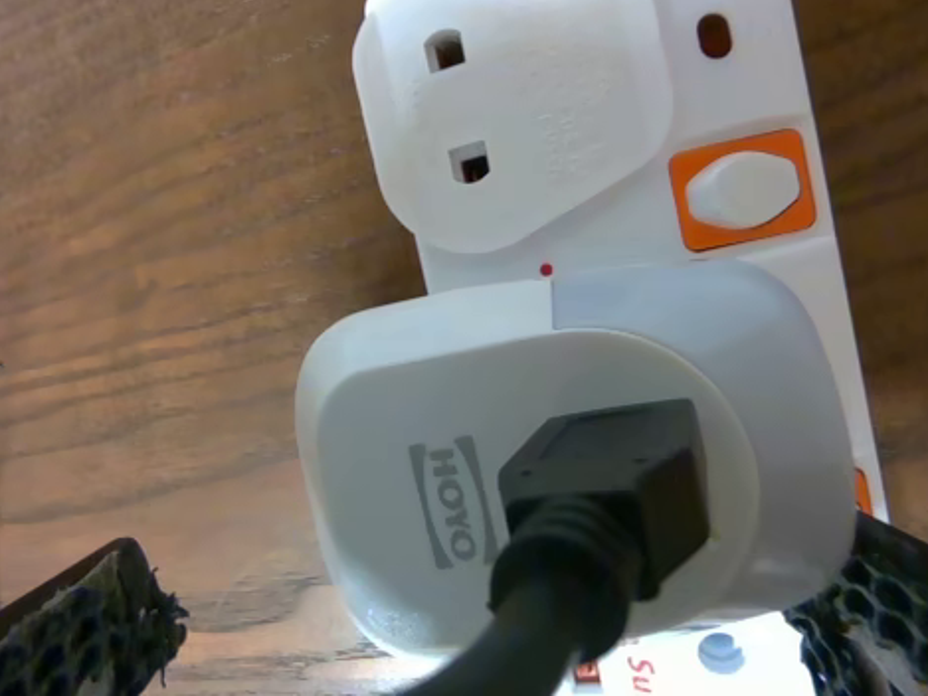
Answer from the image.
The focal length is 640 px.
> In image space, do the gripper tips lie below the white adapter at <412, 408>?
Yes.
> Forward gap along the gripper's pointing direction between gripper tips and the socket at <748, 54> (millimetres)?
The socket at <748, 54>: 35 millimetres.
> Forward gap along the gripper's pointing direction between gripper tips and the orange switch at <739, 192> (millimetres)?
The orange switch at <739, 192>: 28 millimetres.
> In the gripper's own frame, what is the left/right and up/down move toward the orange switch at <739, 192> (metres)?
Shift 0.05 metres right and 0.05 metres up.
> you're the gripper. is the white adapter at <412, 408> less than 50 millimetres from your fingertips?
Yes
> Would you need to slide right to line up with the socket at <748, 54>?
Yes
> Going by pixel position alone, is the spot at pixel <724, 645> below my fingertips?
Yes.
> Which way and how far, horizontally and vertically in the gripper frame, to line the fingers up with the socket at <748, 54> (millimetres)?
Shift 47 millimetres right and 70 millimetres up.
